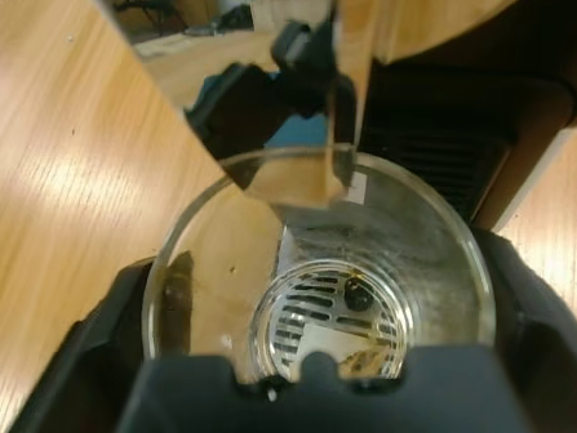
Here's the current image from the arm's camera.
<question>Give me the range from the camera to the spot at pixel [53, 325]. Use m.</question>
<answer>Looks like 0.221 m.</answer>
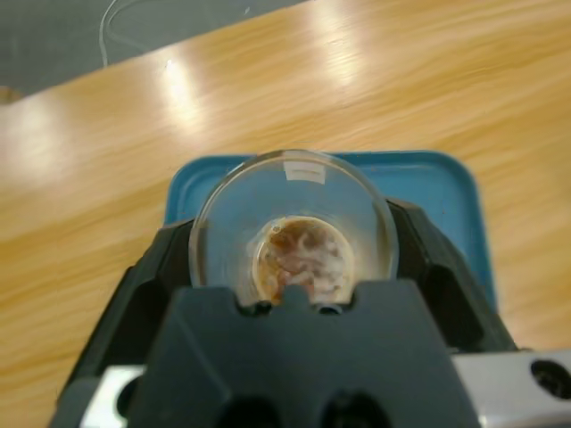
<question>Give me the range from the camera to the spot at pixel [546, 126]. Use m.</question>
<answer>Looks like 0.214 m.</answer>
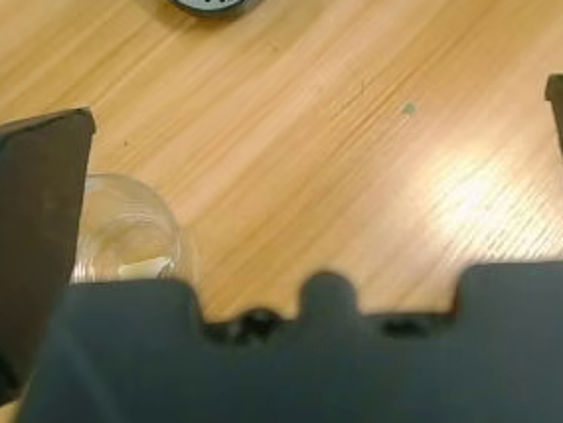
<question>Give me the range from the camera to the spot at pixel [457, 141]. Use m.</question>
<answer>Looks like 0.353 m.</answer>
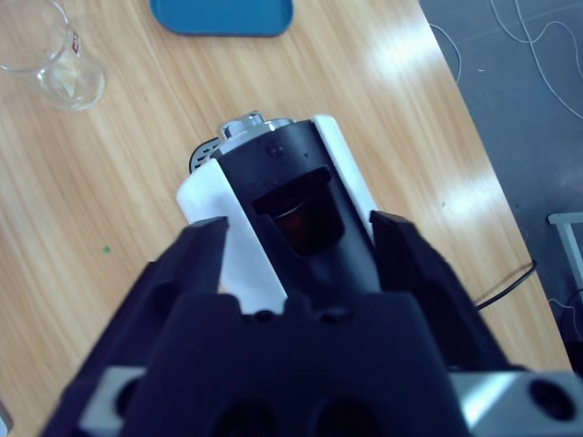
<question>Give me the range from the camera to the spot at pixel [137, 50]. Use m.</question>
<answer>Looks like 0.326 m.</answer>
